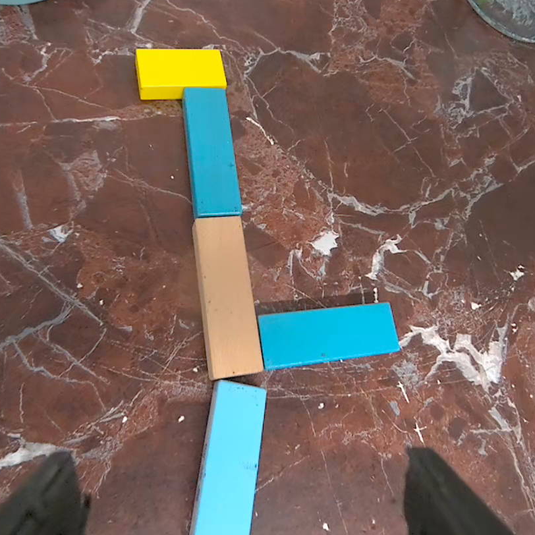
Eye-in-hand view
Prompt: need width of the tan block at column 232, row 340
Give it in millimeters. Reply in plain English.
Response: The width of the tan block at column 232, row 340 is 31 mm.

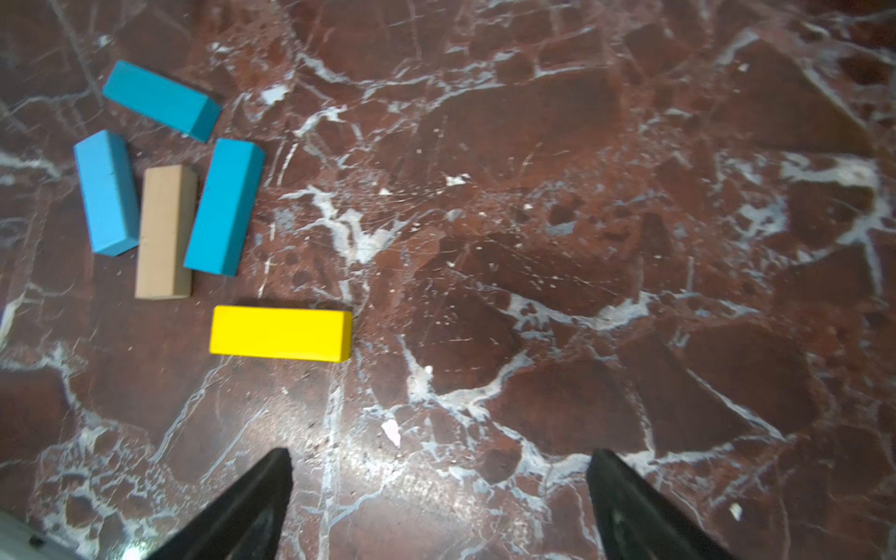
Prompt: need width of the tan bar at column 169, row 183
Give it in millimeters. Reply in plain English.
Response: The width of the tan bar at column 169, row 183 is 34 mm.

